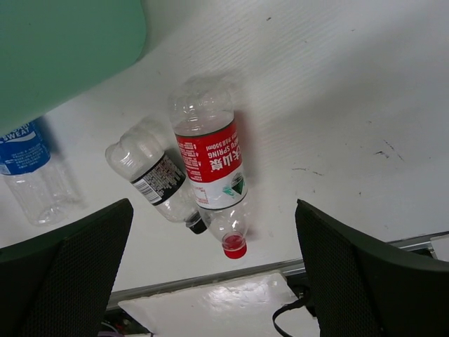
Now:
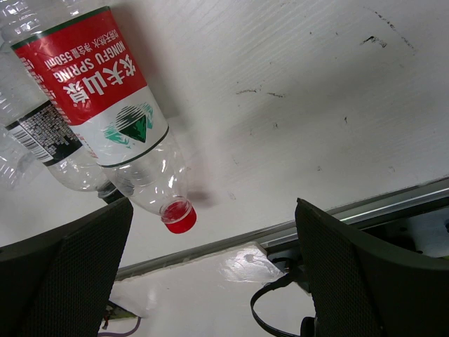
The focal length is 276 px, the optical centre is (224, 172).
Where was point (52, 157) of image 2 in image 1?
[161, 198]
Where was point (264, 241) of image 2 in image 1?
[286, 270]
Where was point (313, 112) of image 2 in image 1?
[340, 187]
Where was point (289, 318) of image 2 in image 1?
out of view
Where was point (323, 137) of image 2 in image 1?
[343, 202]
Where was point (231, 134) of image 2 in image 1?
[282, 193]
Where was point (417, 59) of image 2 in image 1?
[406, 166]
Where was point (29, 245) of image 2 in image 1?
on the gripper
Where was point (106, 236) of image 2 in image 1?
on the gripper
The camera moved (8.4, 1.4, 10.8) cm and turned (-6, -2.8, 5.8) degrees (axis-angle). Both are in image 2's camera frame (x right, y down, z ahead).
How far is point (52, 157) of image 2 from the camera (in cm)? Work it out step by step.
In image 1: (161, 198)
Lens distortion: small
Without the rotation = (161, 198) rotated by (6, 2.8, -5.8) degrees = (177, 174)
Shift in x = 177 - 52 = 125 px
Pixels from centre = 177 - 224 = -47 px
Depth = (focal length × move right - pixels from centre × move ahead) / shift = (276 × 8.4 - (-47) × 10.8) / 125 = (2318.4 - (-507.6)) / 125 = 2826 / 125 = 22.6 cm
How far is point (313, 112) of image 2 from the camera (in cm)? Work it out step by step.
In image 1: (340, 187)
Lens distortion: small
Without the rotation = (340, 187) rotated by (6, 2.8, -5.8) degrees = (356, 145)
Shift in x = 356 - 313 = 43 px
Pixels from centre = 356 - 224 = 132 px
Depth = (focal length × move right - pixels from centre × move ahead) / shift = (276 × 8.4 - 132 × 10.8) / 43 = (2318.4 - 1425.6) / 43 = 892.8 / 43 = 20.8 cm
